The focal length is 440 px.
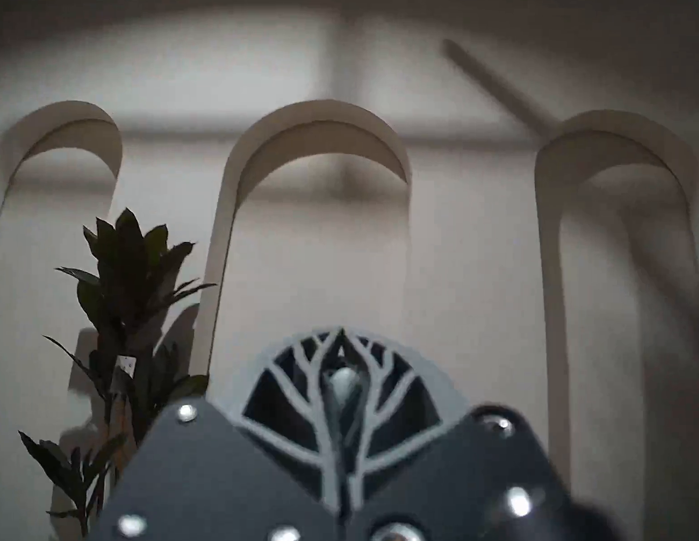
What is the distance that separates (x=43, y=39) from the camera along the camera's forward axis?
6.783 feet

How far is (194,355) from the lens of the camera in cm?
168.0

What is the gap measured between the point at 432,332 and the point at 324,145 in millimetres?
1007

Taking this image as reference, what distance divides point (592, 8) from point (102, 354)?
2657mm

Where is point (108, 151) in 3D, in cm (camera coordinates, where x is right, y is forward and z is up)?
(-122.7, 208.0, 58.5)

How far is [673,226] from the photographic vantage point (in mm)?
1834

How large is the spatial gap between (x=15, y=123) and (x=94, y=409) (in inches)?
58.84

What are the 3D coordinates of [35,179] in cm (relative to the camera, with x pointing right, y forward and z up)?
(-163.9, 207.9, 44.1)

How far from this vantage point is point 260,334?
1.846 meters

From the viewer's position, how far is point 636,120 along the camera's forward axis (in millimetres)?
1790

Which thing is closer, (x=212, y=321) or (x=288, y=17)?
(x=212, y=321)

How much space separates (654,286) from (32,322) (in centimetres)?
277.2

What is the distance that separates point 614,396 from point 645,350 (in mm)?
235

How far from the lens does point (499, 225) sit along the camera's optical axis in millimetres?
1680

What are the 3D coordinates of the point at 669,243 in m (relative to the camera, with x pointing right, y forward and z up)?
(1.417, 1.818, 0.093)

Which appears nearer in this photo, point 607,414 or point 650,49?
point 607,414

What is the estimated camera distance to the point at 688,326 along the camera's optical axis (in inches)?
68.05

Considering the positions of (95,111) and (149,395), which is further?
(95,111)

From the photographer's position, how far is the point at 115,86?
195.3 cm

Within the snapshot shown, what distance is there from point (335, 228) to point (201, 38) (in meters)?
1.186

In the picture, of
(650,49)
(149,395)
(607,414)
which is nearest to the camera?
(149,395)

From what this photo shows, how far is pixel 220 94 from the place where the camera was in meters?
1.906

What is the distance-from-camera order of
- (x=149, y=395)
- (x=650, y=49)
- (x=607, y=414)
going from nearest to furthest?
1. (x=149, y=395)
2. (x=607, y=414)
3. (x=650, y=49)
